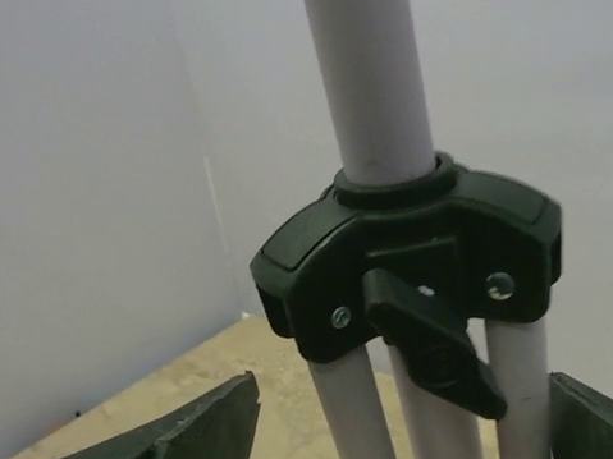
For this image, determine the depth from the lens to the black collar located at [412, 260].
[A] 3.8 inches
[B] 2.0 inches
A
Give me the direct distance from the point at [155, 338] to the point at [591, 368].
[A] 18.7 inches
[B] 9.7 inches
A
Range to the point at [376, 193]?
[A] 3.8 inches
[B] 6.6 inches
A
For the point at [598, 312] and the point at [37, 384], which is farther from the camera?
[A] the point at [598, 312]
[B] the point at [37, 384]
B
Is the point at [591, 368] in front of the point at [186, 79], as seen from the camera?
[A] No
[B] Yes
B
